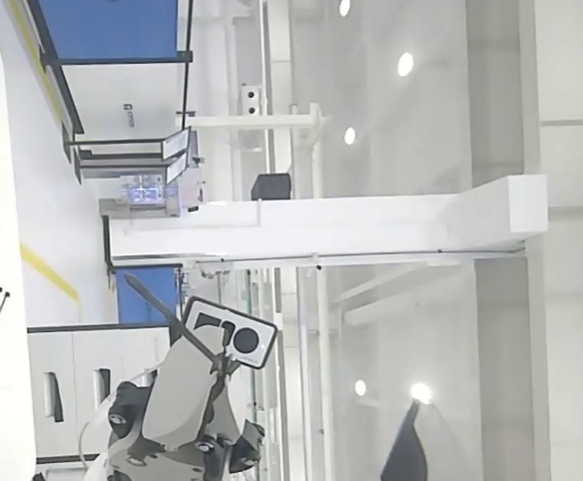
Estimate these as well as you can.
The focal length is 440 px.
* **range to the spot at (517, 223):** 3.03 meters
* **estimated depth of the spot at (462, 29):** 3.80 meters
* **more remote of the spot at (574, 210) and the spot at (303, 22):** the spot at (303, 22)
* **depth at the spot at (407, 64):** 4.17 meters
* **viewer distance to the spot at (464, 398):** 3.35 meters
* **lens-to-spot at (316, 292) distance:** 4.73 meters
* **distance from the spot at (316, 292) to the spot at (407, 64):** 1.98 meters
